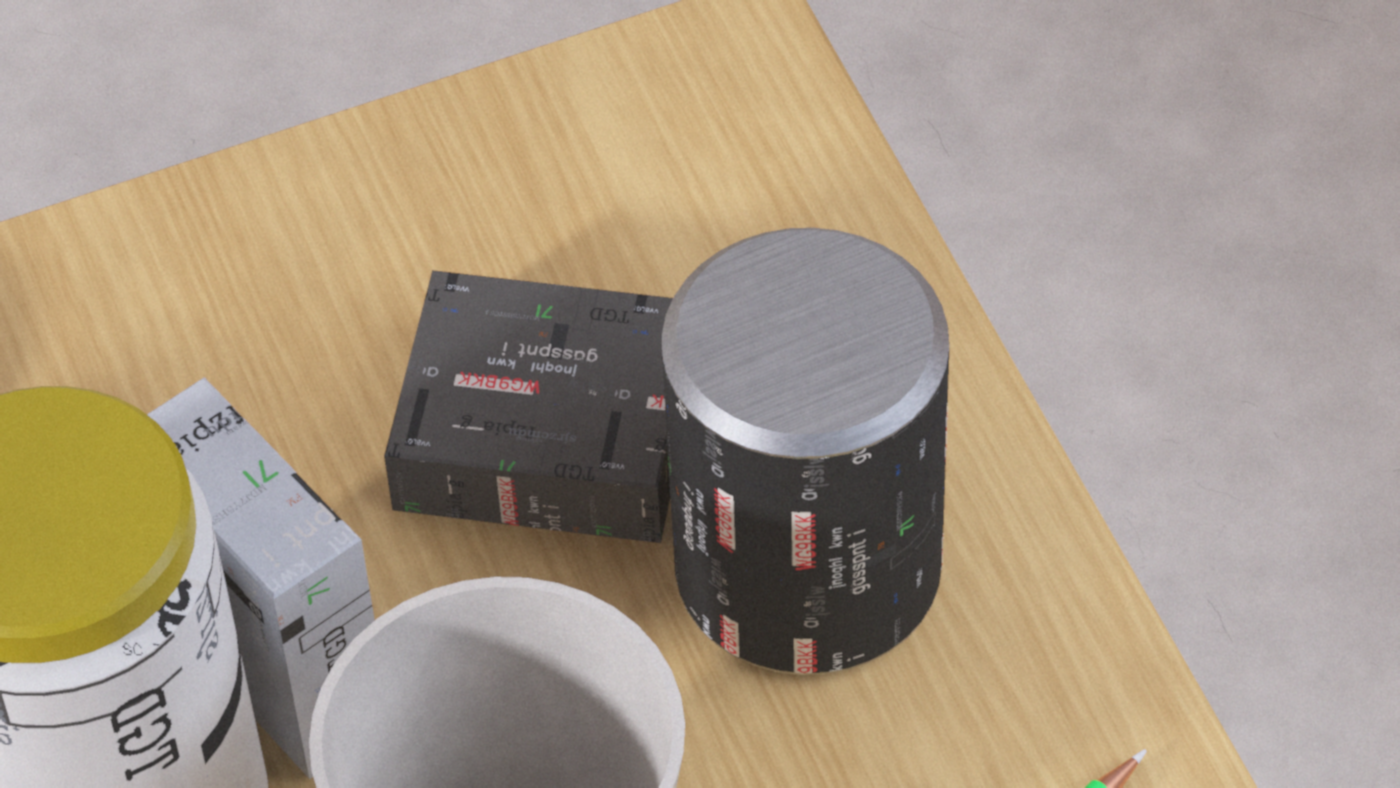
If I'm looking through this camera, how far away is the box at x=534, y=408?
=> 1.158 m.
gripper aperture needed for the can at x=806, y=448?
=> 0.072 m.
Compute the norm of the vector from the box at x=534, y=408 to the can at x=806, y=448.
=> 0.131 m.
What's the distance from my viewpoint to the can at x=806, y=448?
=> 1.050 m.
